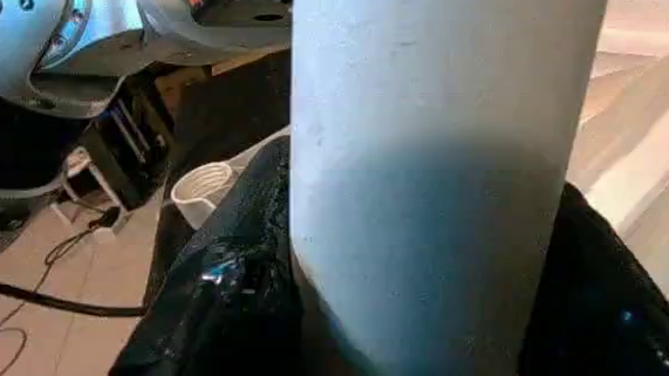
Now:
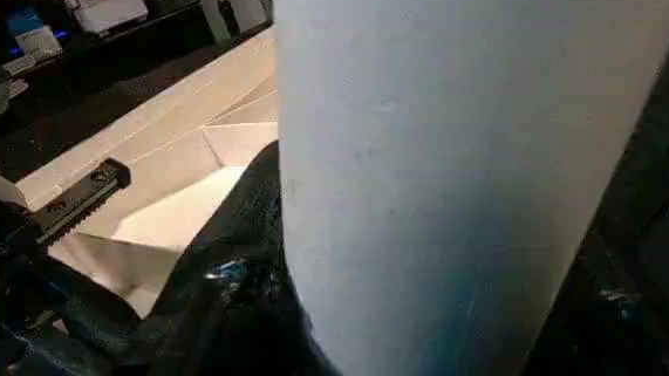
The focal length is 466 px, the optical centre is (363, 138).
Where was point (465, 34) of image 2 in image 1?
out of view
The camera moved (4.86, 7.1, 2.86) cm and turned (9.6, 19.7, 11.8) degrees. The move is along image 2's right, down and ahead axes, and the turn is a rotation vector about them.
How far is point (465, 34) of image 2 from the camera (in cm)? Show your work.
Same point in image 1: out of view, so can't triangulate
Depth: about 4.4 cm
